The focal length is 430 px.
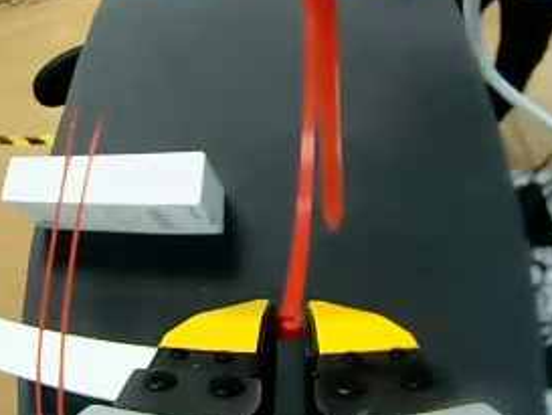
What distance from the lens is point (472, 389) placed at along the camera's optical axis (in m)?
0.447

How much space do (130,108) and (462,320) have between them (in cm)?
56.7

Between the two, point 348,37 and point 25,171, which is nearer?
point 25,171

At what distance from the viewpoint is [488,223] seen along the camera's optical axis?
517 millimetres

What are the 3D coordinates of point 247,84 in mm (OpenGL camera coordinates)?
(-44, 187, -633)

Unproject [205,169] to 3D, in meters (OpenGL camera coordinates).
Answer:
(-0.079, 0.042, -0.477)

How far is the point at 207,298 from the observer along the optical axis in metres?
0.526

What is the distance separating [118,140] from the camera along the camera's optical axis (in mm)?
621

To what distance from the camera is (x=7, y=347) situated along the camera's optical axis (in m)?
0.407

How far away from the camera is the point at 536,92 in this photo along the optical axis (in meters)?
1.426

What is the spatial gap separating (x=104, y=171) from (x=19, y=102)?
5.389 feet

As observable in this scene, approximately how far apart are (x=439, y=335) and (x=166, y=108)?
50.1 cm

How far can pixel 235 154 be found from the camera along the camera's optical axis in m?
0.593

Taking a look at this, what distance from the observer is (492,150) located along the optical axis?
1.804 ft

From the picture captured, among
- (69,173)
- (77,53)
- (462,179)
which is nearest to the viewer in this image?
(69,173)

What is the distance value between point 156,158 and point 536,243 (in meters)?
1.102

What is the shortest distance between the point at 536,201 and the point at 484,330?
0.855m

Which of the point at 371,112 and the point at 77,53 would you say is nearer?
the point at 371,112

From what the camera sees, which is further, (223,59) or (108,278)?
(223,59)

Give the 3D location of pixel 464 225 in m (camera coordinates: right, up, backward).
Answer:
(0.241, -0.031, -0.520)

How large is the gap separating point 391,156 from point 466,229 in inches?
5.62

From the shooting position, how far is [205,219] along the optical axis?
1.638ft

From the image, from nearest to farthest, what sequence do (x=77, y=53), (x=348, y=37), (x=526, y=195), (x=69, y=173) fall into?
1. (x=69, y=173)
2. (x=348, y=37)
3. (x=77, y=53)
4. (x=526, y=195)
